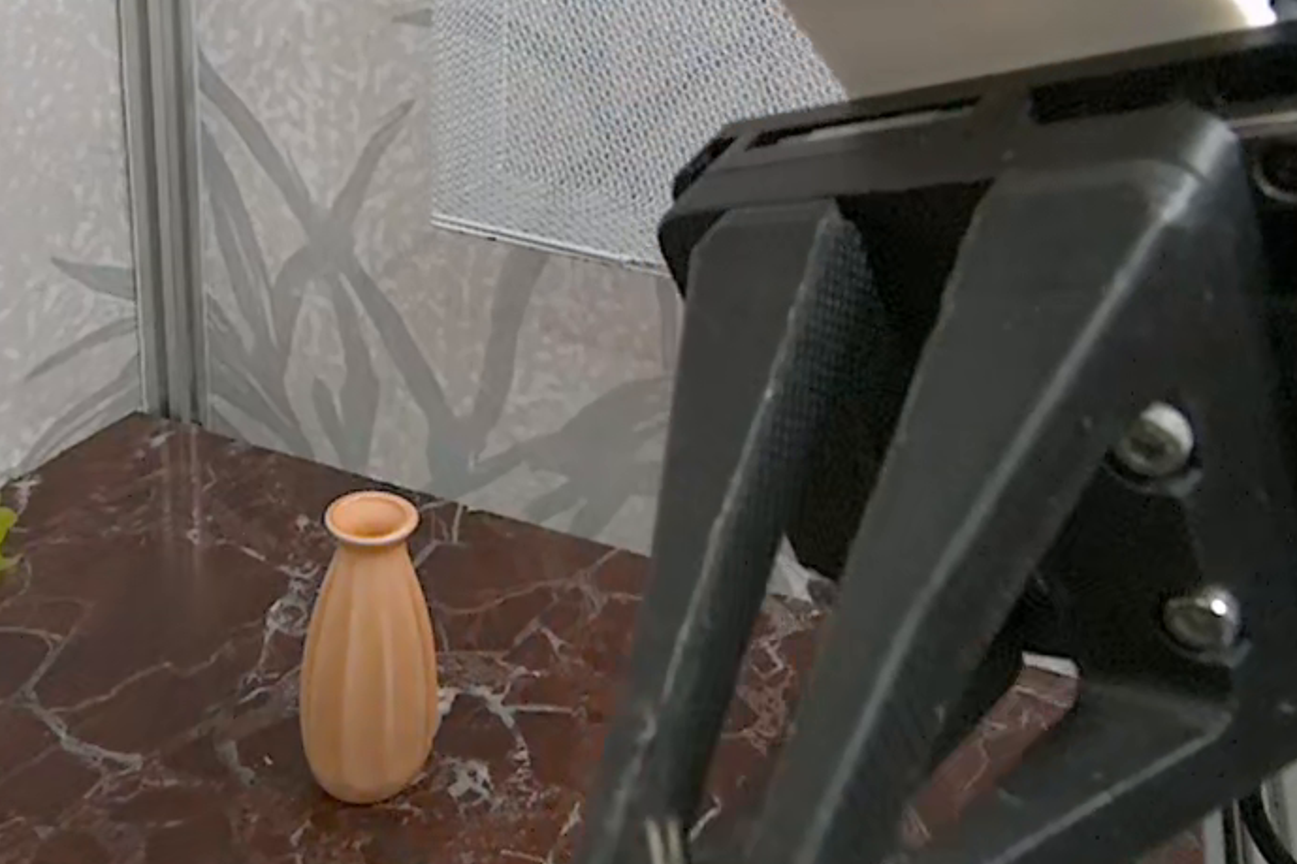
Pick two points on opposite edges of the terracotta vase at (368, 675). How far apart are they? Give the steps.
Actual size ≈ 13.1 cm
Endpoints: (368, 492), (368, 802)
Size in pixels = 802 - 492 = 310 px
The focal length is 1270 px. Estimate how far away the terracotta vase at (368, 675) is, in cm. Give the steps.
Depth = focal length * actual size / size in pixels = 1270 * 13.1 / 310 = 53.7 cm
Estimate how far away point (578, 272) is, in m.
0.81
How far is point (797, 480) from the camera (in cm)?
13.4
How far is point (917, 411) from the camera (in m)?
0.12
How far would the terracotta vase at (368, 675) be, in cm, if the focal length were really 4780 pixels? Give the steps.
Depth = focal length * actual size / size in pixels = 4780 * 13.1 / 310 = 202.0 cm
